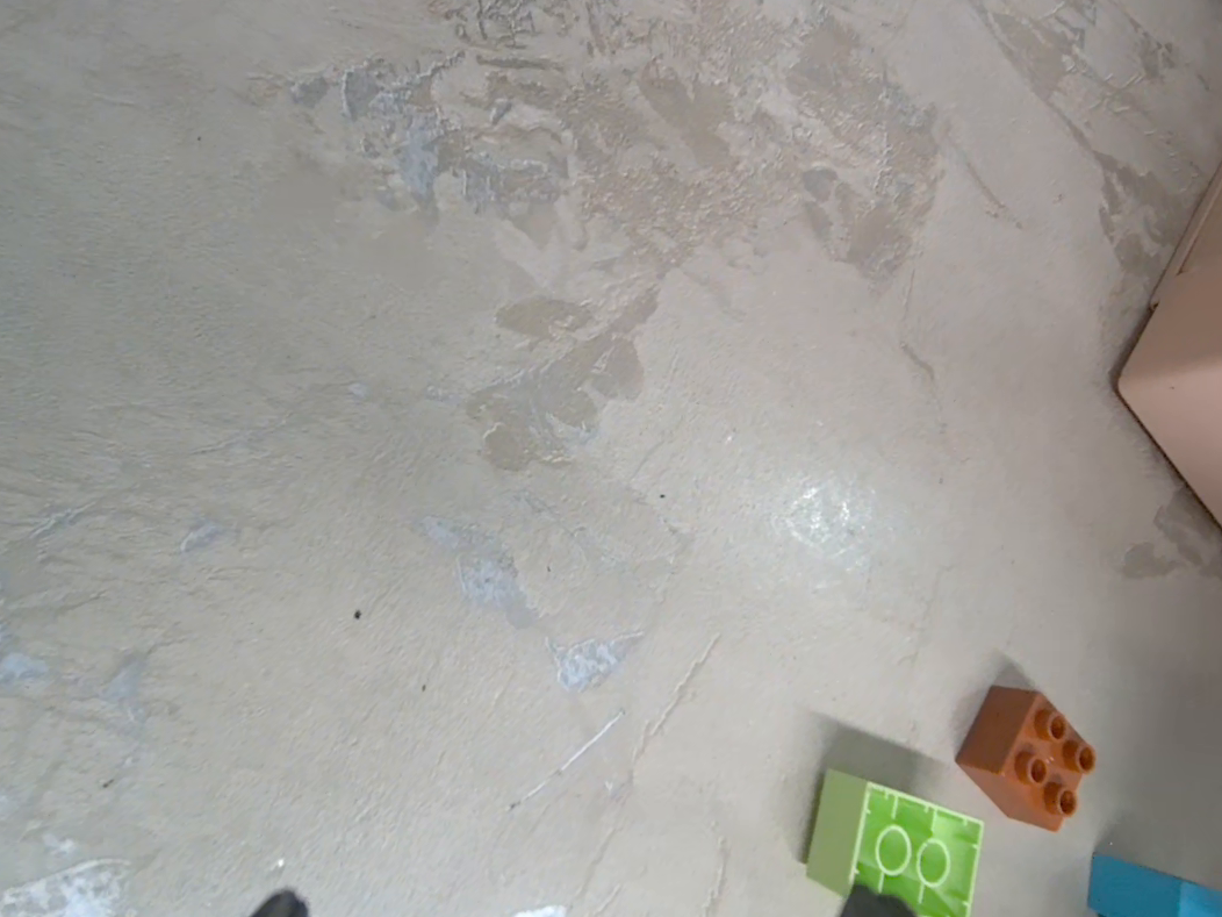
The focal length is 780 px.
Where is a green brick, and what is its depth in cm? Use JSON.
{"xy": [896, 844], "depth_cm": 23.1}
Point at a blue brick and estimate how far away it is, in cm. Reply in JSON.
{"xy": [1151, 907], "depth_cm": 26.3}
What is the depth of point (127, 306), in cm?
18.8
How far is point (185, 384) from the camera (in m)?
0.19
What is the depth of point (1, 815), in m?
0.17
